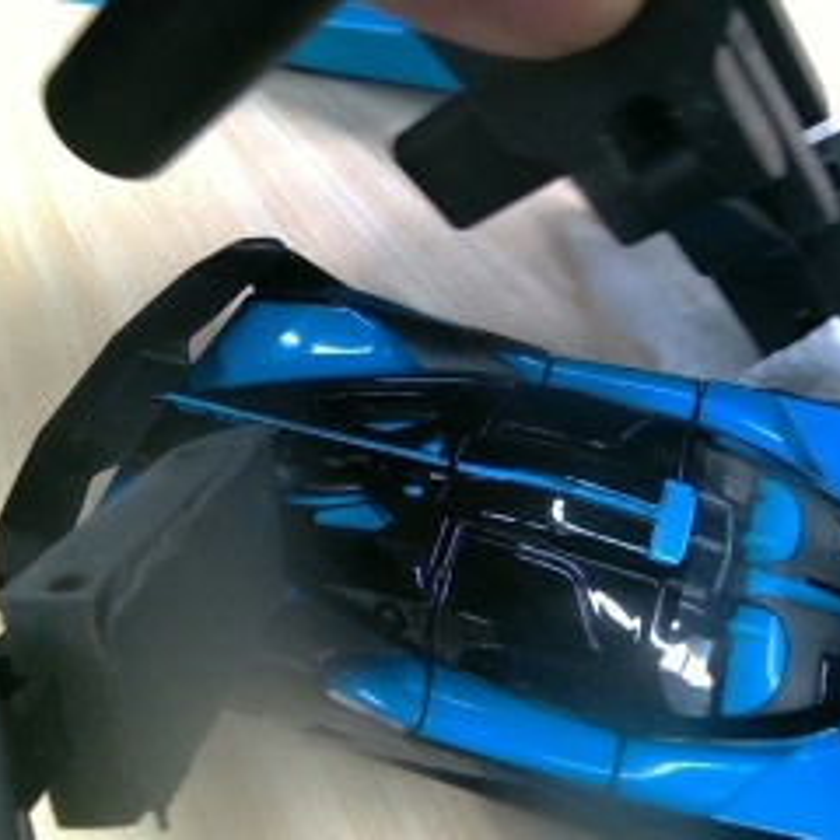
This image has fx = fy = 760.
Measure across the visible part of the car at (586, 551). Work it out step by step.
Physical span ≈ 6.1 cm
Edge pixels: (525, 783), (635, 371)
Span in the image = √((635 − 525)² + (783 − 371)²) = 426 px
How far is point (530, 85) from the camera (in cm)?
8.4
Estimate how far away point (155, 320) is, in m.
0.120
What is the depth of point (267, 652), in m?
0.097
